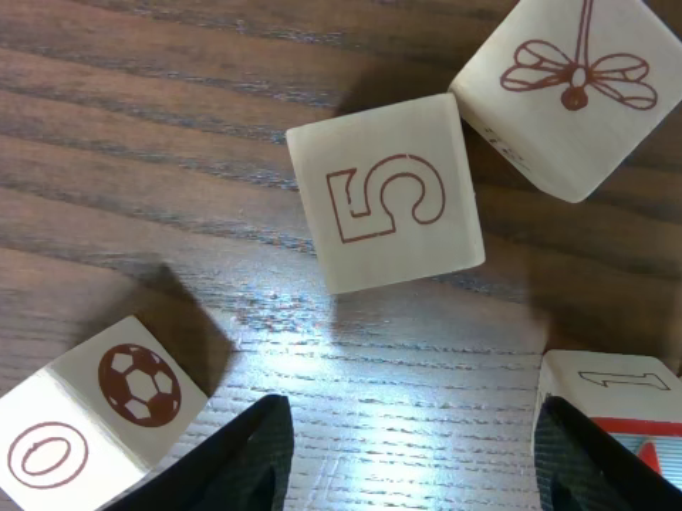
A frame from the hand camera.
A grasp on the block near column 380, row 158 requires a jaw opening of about 3 centimetres.
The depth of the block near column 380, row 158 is 8 centimetres.
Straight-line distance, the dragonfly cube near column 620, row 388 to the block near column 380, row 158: 7 centimetres.
